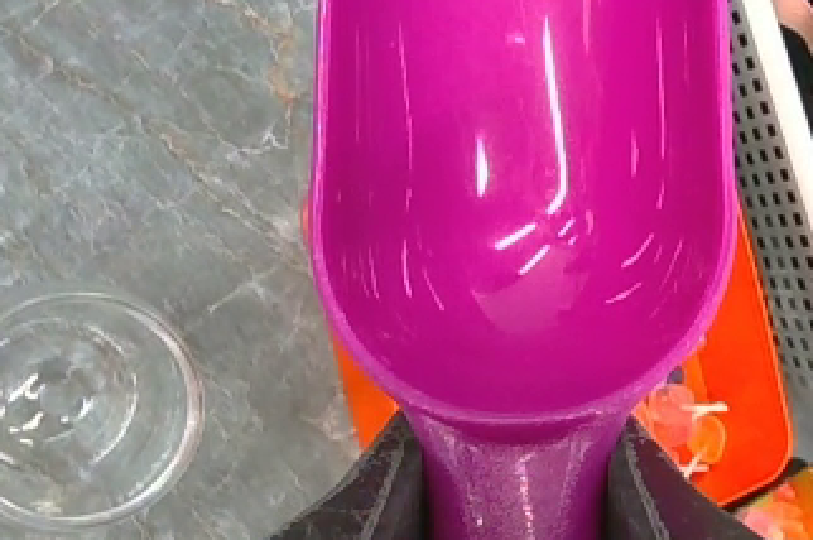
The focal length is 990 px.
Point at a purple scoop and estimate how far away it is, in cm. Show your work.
Pixel: (521, 175)
Opposite edges: (321, 290), (720, 290)
Size in the image = 720 - 321 = 399 px
Physical size ≈ 5.2 cm
Depth = focal length * physical size / size in the image = 990 * 5.2 / 399 = 12.9 cm
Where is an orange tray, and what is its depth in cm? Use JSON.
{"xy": [733, 364], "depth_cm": 48.0}
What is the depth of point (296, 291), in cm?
41.1
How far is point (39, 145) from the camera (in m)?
0.366
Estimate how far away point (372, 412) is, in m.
0.400
